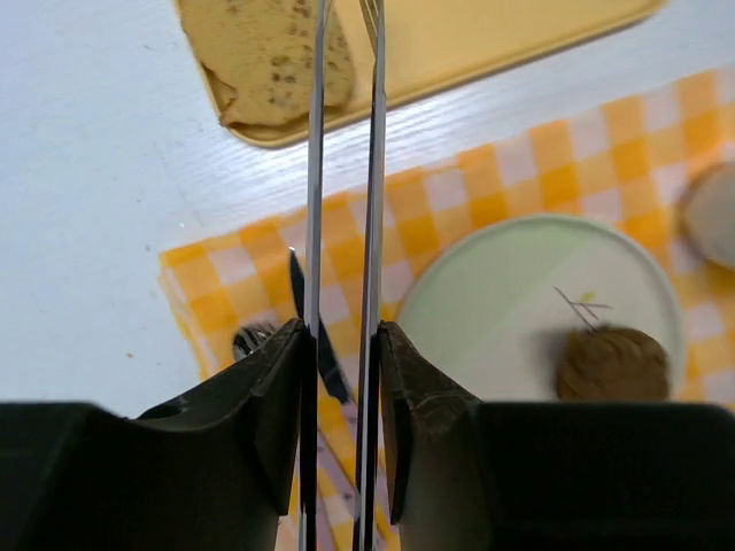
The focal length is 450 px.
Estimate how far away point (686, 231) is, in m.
0.310
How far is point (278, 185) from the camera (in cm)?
30.7
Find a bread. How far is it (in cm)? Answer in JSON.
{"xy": [609, 362], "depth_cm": 27.1}
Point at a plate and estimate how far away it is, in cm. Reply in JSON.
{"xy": [490, 315], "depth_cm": 31.9}
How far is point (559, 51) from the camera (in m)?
0.292
